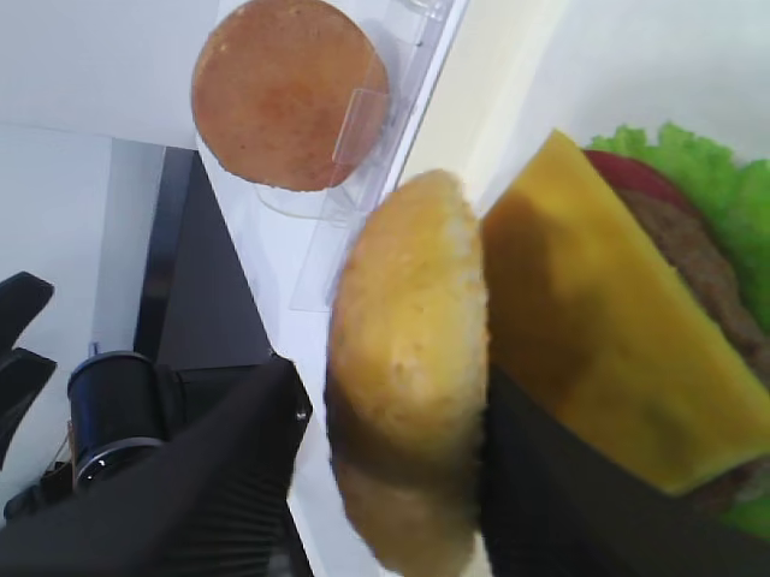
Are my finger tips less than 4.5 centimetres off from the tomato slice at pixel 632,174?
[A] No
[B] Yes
[A] No
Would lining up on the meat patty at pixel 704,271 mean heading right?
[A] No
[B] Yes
[B] Yes
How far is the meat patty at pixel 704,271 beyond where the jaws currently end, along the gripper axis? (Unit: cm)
0.9 centimetres.
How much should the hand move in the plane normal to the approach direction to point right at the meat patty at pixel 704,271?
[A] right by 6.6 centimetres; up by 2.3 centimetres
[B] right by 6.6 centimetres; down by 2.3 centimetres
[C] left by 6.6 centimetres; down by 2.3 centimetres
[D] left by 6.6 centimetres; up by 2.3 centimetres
[A] right by 6.6 centimetres; up by 2.3 centimetres
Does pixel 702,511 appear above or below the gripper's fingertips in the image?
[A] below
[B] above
[A] below
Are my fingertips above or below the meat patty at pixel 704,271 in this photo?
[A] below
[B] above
[A] below
